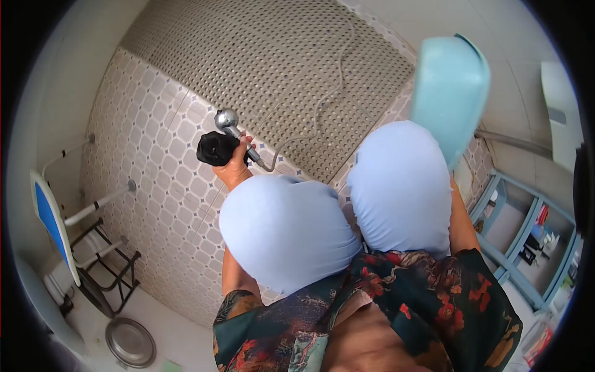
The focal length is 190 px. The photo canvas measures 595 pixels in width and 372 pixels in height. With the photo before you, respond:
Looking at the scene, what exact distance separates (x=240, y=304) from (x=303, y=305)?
0.140 m

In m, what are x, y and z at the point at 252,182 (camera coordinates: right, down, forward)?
(-0.048, -0.008, 0.197)

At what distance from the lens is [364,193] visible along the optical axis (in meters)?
0.214

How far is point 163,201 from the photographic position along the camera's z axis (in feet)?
2.098

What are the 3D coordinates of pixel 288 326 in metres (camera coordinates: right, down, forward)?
(-0.010, 0.156, 0.179)

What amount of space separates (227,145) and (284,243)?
223 millimetres

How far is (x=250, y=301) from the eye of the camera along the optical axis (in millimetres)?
285

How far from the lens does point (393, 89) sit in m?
0.529

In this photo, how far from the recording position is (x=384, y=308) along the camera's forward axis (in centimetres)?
15.6

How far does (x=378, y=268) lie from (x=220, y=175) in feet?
1.077

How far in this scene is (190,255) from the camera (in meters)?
0.722

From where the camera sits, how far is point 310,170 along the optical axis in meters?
0.632

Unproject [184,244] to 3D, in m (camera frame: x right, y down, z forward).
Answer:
(-0.493, 0.235, 0.703)

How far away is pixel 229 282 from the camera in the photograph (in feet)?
1.098

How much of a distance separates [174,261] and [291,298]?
2.664 feet

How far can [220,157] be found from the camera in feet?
1.033
